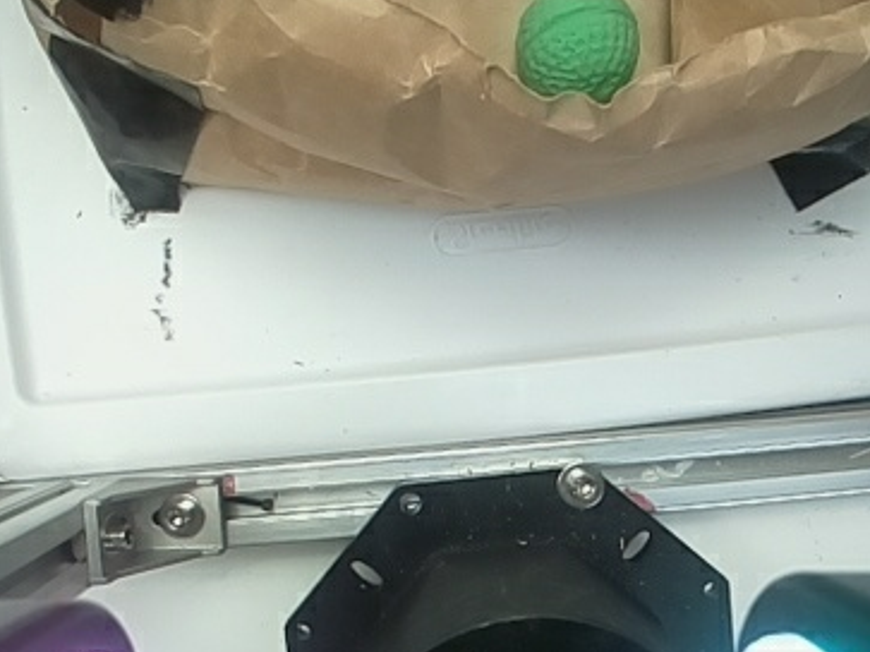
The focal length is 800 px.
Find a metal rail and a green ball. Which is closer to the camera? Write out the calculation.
Metal rail: at (835, 447), depth ≈ 27.2 cm
Green ball: at (576, 39), depth ≈ 24.0 cm
Depths: 24.0 < 27.2
Closer: green ball
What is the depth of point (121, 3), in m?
0.16
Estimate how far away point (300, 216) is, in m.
0.28
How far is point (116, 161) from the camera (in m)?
0.25
